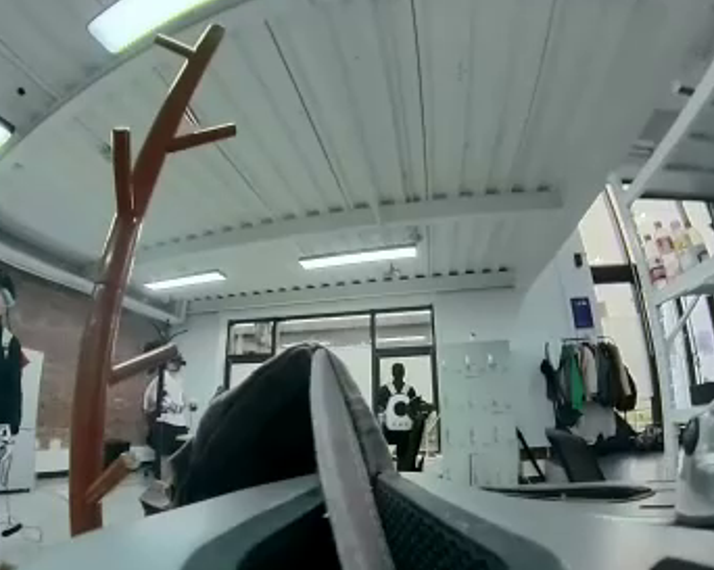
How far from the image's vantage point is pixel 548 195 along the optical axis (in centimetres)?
253.5

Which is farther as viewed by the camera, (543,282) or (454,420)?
(543,282)

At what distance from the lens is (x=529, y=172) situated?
7.659 feet

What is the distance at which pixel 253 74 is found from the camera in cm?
160.4

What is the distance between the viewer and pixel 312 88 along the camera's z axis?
173.4 centimetres

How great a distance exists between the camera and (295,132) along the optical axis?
2045mm

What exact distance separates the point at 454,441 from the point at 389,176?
2.877m

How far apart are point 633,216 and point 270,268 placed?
140.83 inches

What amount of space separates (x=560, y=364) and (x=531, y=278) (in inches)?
45.17

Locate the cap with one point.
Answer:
[259,431]

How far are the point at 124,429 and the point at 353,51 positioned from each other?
4587 millimetres

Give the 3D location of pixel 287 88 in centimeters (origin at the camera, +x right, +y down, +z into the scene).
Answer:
(-40.6, -117.0, 172.1)

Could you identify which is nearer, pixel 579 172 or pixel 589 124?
pixel 589 124

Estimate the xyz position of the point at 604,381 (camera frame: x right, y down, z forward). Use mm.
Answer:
(2912, 1052, 3017)

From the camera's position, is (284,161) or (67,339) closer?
(284,161)

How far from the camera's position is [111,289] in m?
0.255

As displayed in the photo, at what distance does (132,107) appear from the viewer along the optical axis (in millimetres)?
1658

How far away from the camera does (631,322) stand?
11.776 ft
